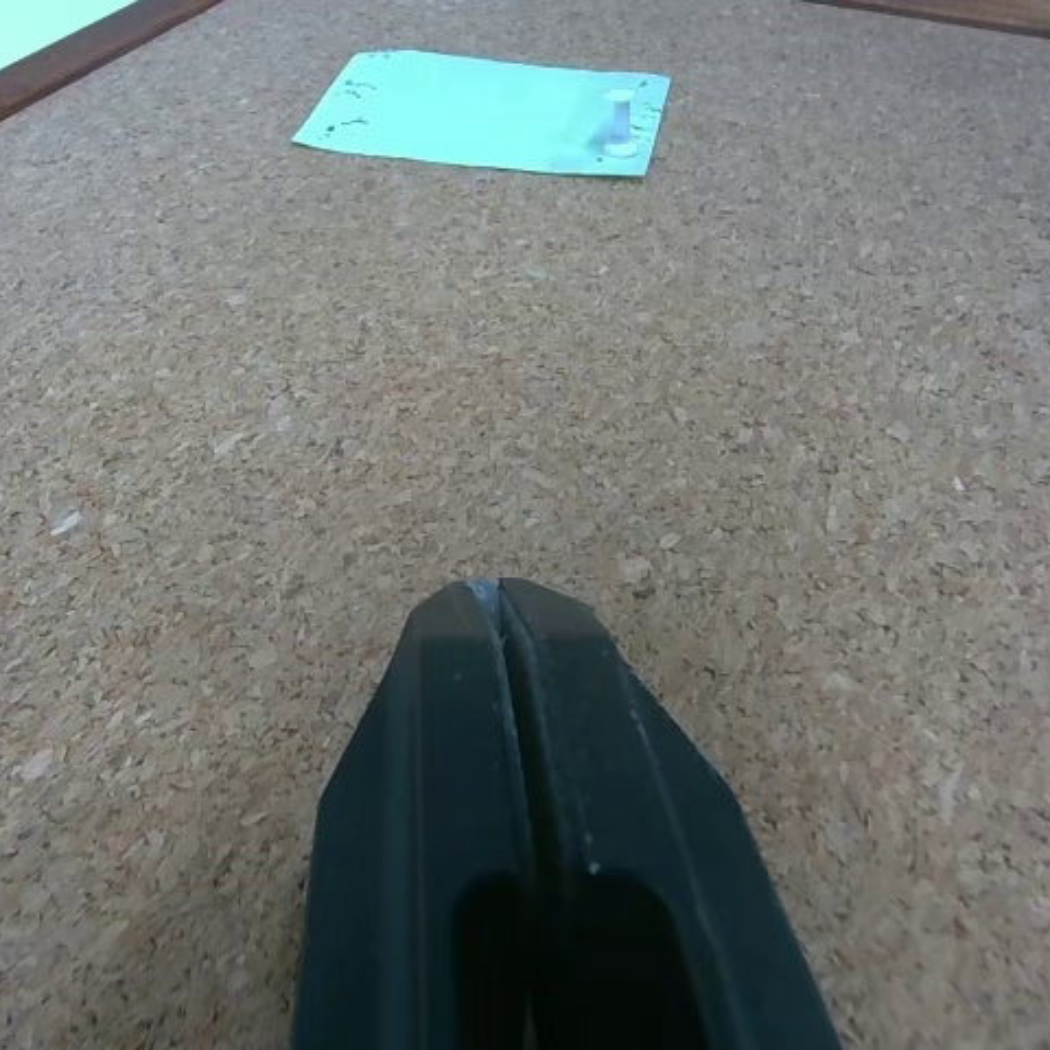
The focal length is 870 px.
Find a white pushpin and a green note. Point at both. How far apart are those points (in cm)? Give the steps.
White pushpin: pixel (620, 130), depth ≈ 18.1 cm
Green note: pixel (484, 112), depth ≈ 18.9 cm
Difference in the image plane ≈ 2.9 cm
Depth difference = 18.9 - 18.1 = 0.8 cm
Total distance = √(difference in the image plane² + depth difference²) = √(2.9² + 0.8²) = 3.0 cm
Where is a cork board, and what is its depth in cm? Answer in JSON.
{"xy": [156, 438], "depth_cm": 12.9}
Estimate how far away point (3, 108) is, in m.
0.200
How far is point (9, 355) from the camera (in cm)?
14.3
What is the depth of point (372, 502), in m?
0.119
